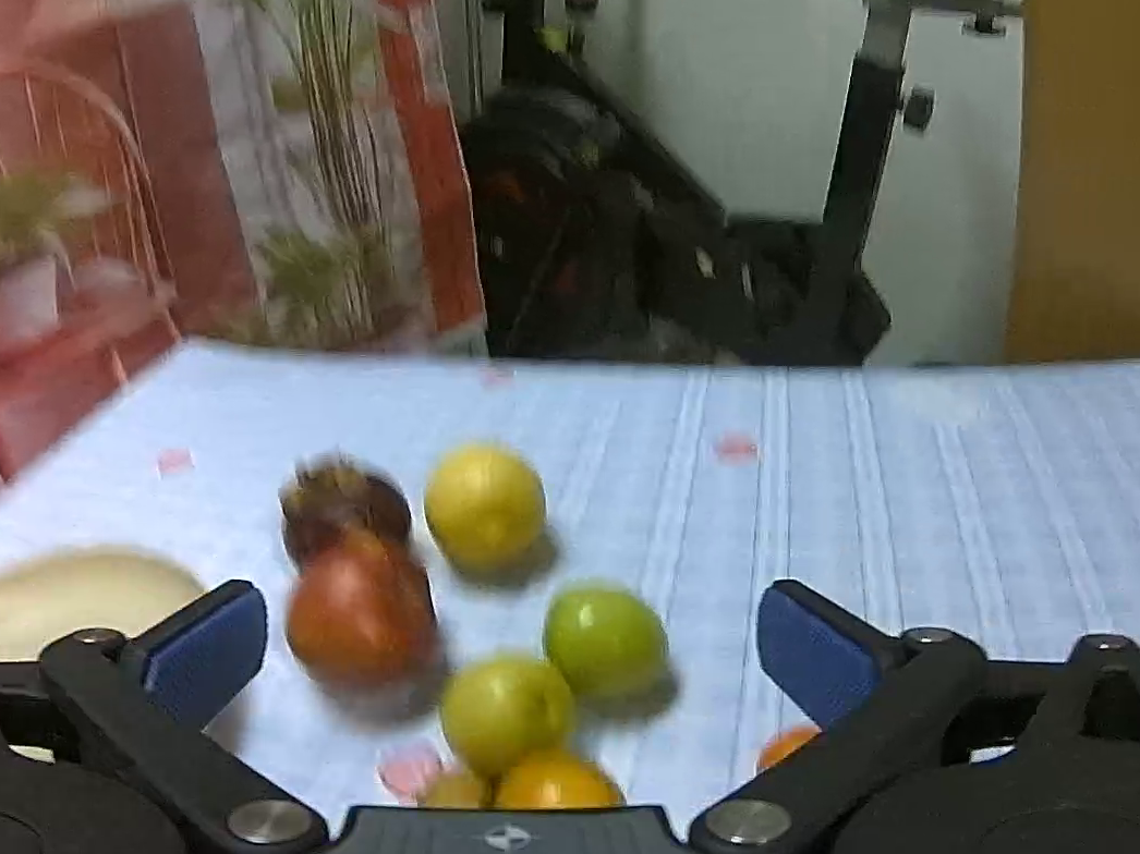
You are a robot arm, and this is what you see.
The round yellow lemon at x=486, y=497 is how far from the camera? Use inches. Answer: 14.2 in
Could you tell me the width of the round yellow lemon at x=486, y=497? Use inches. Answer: 2.2 in
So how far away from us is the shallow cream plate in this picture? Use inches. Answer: 15.1 in
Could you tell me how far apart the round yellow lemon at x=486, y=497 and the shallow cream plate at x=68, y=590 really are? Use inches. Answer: 9.1 in
